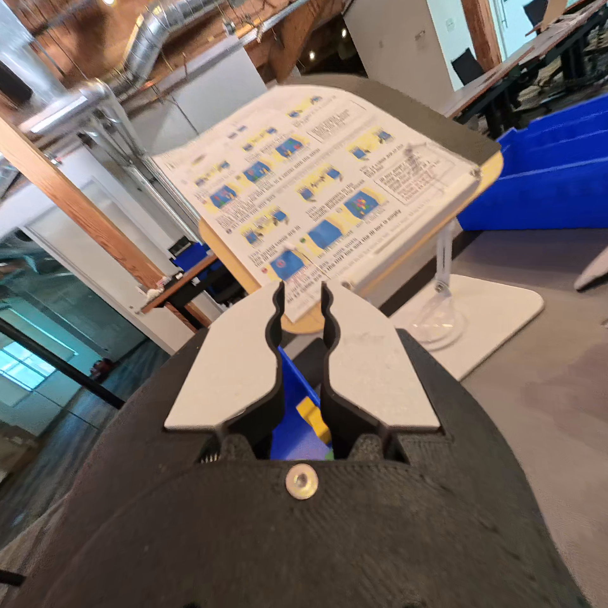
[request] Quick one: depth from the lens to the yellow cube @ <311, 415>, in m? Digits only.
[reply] 0.365
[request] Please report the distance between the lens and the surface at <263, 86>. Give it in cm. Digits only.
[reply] 407.4
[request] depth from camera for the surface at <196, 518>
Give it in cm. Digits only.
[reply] 4.4
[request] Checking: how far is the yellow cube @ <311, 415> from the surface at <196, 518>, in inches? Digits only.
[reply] 13.6
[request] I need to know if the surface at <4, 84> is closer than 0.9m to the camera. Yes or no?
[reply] No
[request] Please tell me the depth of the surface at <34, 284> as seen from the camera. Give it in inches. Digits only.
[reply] 166.4
